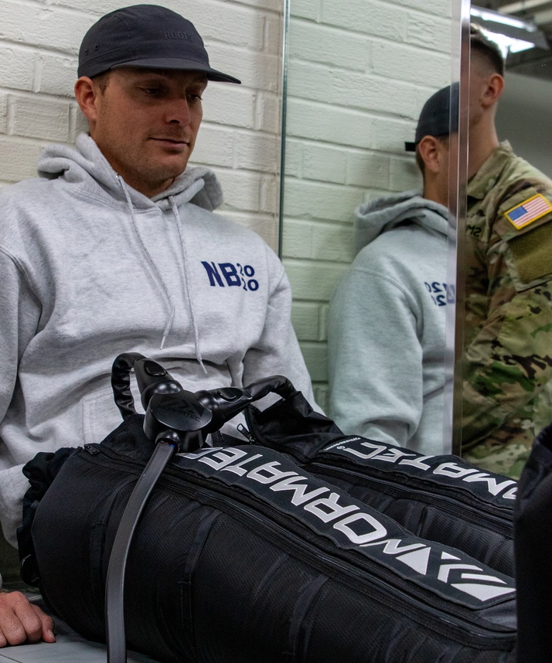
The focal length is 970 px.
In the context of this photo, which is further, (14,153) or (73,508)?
(14,153)

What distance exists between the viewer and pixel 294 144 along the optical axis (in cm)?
197

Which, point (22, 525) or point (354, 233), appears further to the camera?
point (354, 233)

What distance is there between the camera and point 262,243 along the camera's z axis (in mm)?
1772

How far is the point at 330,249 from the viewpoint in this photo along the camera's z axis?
1.96 m

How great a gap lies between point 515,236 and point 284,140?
1.74 ft

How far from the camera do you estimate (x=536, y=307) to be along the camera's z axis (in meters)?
1.71

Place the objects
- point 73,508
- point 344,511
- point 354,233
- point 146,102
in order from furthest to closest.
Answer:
point 354,233
point 146,102
point 73,508
point 344,511

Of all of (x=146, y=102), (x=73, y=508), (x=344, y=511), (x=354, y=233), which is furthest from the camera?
(x=354, y=233)

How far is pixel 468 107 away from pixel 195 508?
96 centimetres

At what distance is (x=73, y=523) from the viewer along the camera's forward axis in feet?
3.69

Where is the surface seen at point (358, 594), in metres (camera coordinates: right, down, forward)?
(0.07, 0.23, 0.84)

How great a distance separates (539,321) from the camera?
67.5 inches

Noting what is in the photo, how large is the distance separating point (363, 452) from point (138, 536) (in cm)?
35

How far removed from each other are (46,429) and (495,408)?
76 centimetres

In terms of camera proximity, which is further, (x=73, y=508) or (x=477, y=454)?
(x=477, y=454)

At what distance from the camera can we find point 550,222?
1.77 metres

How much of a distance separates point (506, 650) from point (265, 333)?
1051 mm

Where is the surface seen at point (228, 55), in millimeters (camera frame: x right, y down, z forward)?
(-93, -542, 1922)

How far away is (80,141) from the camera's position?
5.36ft

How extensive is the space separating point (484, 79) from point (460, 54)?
0.30 feet

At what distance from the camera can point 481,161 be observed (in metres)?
1.70

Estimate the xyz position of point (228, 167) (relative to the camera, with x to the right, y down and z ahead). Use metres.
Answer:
(-0.09, -0.32, 1.91)
